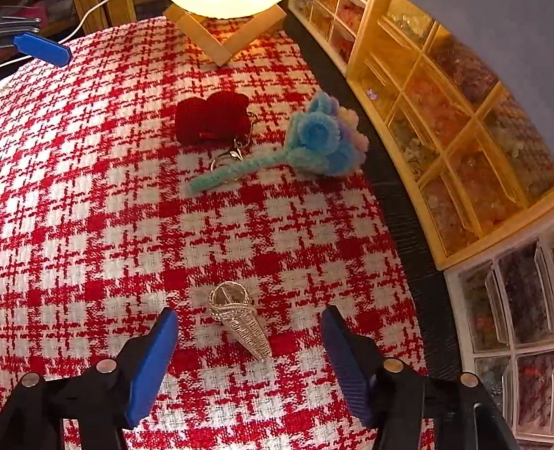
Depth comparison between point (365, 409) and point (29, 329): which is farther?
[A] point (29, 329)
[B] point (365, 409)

A

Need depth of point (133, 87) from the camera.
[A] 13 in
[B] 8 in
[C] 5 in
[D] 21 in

B

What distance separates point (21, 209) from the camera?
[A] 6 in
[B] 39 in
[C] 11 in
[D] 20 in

A

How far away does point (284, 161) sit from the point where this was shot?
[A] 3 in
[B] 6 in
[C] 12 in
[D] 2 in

B

